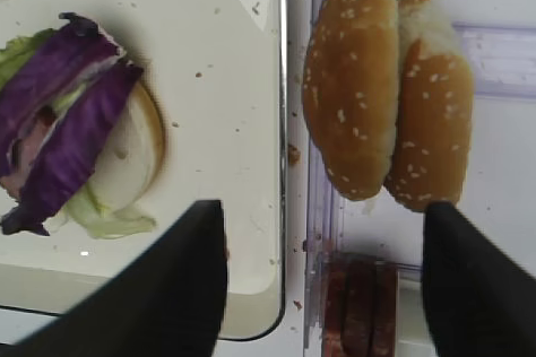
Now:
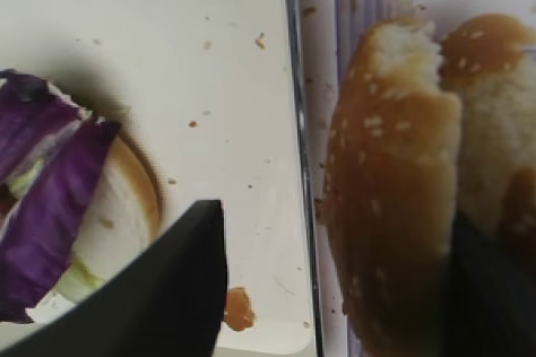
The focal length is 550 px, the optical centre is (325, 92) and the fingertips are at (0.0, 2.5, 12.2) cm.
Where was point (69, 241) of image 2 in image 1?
[96, 152]
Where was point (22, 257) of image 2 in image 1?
[58, 161]
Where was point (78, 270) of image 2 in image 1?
[89, 198]
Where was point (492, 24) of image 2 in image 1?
out of view
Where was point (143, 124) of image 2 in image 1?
[159, 75]
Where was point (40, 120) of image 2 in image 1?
[89, 50]
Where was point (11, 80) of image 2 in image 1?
[72, 21]
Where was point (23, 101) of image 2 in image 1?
[78, 35]
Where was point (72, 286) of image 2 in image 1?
[84, 209]
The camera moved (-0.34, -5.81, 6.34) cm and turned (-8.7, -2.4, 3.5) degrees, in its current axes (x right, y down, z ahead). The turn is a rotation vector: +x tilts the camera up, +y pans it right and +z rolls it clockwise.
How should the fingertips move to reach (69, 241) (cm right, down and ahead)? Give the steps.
Match in image 1: (96, 152)
Lens distortion: small
Without the rotation = (96, 152) rotated by (8.7, 2.4, -3.5) degrees = (125, 81)
Shift in y = 81 - 241 = -160 px
Pixels from centre = 81 - 92 = -11 px
Depth = (focal length * move down - pixels from centre * move ahead) / shift = (550 * (-5.81) - (-11) * 6.34) / (-160) = (-3195.5 - (-69.74)) / (-160) = -3125.76 / (-160) = 19.5 cm
Right of the camera ~ -9.0 cm
Down from the camera ~ 5.2 cm
Offset = (right, down, depth) - fingertips = (-9.0, 5.2, 19.5) - (0.0, 2.5, 12.2) = (-9.0, 2.7, 7.3) cm
Would the fingertips close on that exact spot? no
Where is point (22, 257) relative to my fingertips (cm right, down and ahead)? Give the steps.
Match in image 1: (58, 161)
Lens distortion: small
Without the rotation = (58, 161) rotated by (8.7, 2.4, -3.5) degrees = (90, 92)
Shift in y = 92 - 257 = -165 px
Pixels from centre = 92 - 92 = 0 px
Depth = (focal length * move down - pixels from centre * move ahead) / shift = (550 * (-5.81) - 0 * 6.34) / (-165) = (-3195.5 - 0) / (-165) = -3195.5 / (-165) = 19.4 cm
Right of the camera = (x - centre x) * depth / focal length = (22 - 325) * 19.4 / 550 = -10.7 cm
Down from the camera = (y - centre y) * depth / focal length = (257 - 92) * 19.4 / 550 = 5.8 cm
Offset = (right, down, depth) - fingertips = (-10.7, 5.8, 19.4) - (0.0, 2.5, 12.2) = (-10.7, 3.3, 7.2) cm
Would the fingertips close on that exact spot? no
